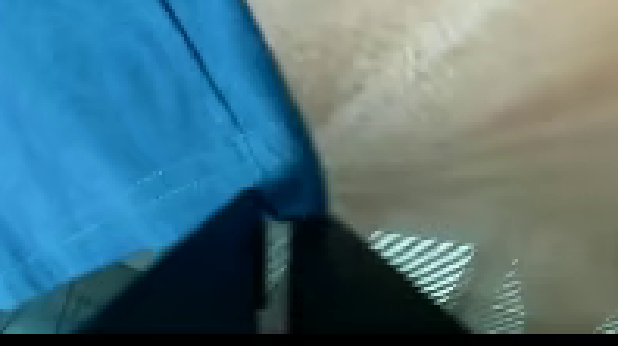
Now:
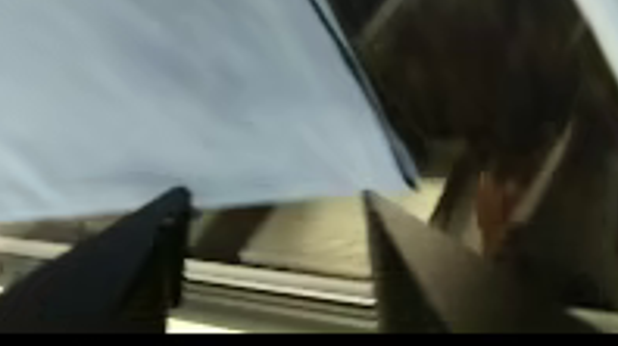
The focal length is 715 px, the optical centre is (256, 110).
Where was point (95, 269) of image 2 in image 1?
on the gripper
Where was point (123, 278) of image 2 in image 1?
on the gripper
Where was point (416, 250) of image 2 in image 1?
on the gripper
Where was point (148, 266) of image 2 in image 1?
on the gripper
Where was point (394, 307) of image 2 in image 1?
on the gripper
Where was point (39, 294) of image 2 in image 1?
on the gripper
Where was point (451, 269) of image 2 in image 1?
on the gripper
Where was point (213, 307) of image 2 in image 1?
out of view
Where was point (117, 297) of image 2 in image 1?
on the gripper
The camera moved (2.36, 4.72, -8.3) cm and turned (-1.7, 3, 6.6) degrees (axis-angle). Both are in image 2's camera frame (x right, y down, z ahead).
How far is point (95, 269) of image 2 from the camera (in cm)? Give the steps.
In image 1: it moves with the camera, so can't triangulate
Depth ≈ 14.3 cm
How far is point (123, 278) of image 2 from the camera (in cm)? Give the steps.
In image 1: it moves with the camera, so can't triangulate
Depth ≈ 14.2 cm
